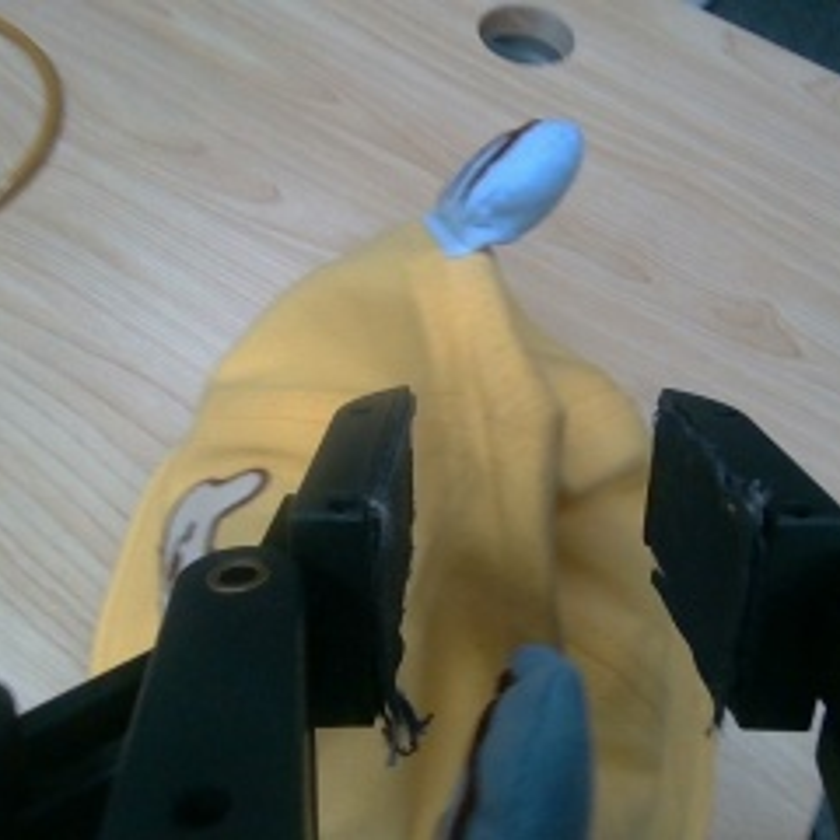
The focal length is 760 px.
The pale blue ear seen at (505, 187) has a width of 1.8 cm.
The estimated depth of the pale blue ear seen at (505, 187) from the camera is 14.7 cm.
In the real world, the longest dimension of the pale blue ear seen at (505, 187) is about 3.6 cm.
